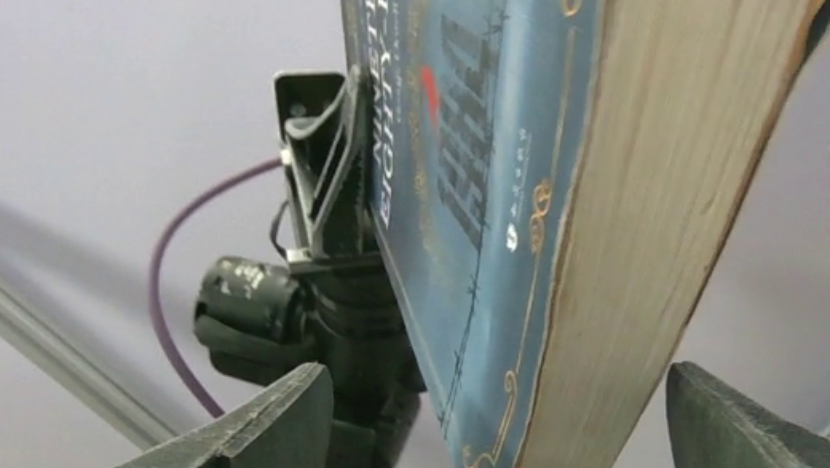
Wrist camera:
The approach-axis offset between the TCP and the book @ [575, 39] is 1.1 cm.
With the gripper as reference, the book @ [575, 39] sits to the right.
